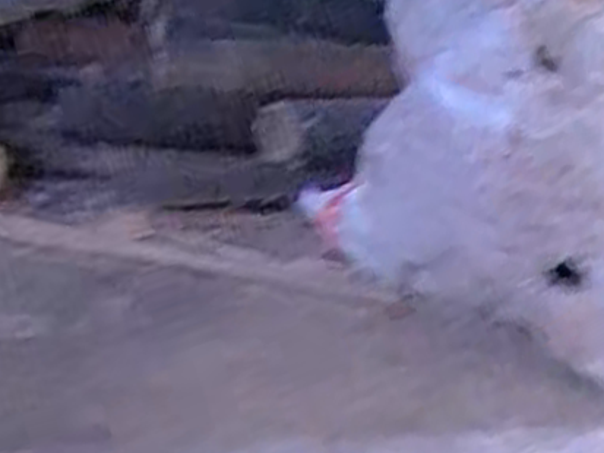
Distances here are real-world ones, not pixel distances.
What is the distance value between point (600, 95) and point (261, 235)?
0.524 m

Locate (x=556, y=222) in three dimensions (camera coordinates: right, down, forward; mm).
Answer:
(233, -3, 1056)

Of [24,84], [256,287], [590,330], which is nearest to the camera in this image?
[590,330]

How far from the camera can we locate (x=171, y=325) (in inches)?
48.35

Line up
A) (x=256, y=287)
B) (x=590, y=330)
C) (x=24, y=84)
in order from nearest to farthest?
(x=590, y=330) → (x=256, y=287) → (x=24, y=84)

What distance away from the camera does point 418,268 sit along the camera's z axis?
4.041 ft

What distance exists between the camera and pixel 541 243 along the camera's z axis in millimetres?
1075

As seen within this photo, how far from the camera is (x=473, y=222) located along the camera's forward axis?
1118 mm

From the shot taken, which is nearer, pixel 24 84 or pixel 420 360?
pixel 420 360

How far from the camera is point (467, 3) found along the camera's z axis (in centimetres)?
107.2

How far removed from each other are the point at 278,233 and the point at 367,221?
140 mm

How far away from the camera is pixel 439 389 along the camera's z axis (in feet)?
3.708

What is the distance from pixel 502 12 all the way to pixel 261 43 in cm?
75.0

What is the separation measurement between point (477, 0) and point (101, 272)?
0.492 metres

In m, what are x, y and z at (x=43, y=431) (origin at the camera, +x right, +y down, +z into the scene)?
(-0.250, 0.198, 1.169)

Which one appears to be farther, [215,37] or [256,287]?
[215,37]

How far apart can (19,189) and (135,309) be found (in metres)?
0.240

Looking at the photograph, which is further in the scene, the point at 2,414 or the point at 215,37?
the point at 215,37

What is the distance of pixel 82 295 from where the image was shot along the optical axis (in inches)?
48.92

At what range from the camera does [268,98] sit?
146.1cm

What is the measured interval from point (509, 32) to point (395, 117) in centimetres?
16.8

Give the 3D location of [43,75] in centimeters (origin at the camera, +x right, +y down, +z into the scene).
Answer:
(-34.9, -20.5, 158.2)

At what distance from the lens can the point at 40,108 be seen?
1652mm
